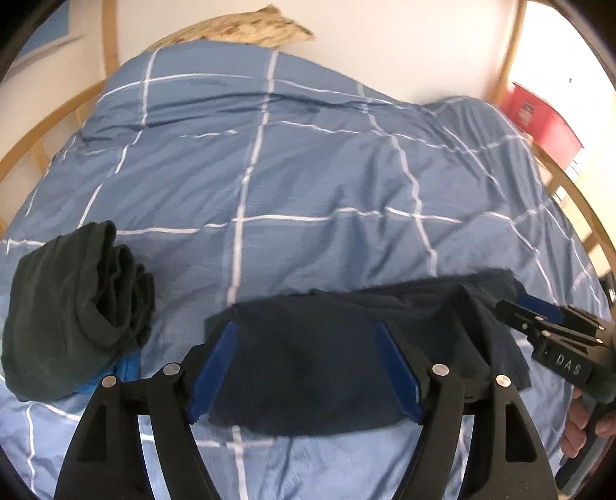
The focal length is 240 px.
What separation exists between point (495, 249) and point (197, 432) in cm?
56.2

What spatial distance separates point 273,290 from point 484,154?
0.791m

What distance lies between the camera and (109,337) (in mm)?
124

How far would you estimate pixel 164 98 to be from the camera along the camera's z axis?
1.380ft

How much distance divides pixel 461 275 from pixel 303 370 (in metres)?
0.282

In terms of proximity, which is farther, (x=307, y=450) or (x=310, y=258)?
(x=310, y=258)

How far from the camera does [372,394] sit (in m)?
0.207

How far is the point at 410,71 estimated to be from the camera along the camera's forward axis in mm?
711

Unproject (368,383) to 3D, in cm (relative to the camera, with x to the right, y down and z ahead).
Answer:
(6.5, 12.4, 21.3)

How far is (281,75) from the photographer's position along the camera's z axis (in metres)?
0.508

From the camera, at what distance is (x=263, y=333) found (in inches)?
8.96

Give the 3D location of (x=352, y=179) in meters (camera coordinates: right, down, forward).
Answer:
(0.084, -0.146, 0.394)

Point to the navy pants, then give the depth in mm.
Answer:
(308,369), 212 mm

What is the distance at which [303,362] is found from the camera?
0.707 ft

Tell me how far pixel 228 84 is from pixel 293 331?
0.603m

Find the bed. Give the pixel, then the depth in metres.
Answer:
[308,173], 0.385 metres

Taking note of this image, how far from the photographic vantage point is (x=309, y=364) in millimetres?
216

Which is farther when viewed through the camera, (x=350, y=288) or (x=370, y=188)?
(x=370, y=188)

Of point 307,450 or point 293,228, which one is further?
point 293,228
